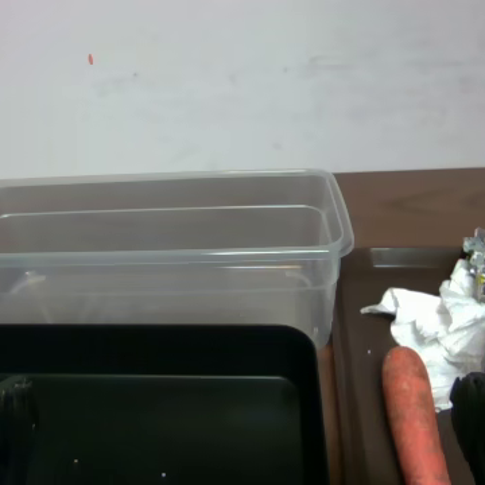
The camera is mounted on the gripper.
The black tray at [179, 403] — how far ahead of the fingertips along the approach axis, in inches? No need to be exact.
6 in
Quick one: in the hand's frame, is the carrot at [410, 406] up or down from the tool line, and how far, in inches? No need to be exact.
down 5 in
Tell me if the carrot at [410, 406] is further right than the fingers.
yes
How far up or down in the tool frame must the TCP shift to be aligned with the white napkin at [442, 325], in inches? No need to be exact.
down 5 in
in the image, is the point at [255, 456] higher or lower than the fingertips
lower
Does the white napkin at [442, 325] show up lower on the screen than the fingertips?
no
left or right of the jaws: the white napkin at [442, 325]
right
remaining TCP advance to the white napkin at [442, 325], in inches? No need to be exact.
7 in
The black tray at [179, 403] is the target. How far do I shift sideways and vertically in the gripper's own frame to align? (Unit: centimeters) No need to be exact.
left 4 cm / down 15 cm
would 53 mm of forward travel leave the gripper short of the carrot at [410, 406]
yes
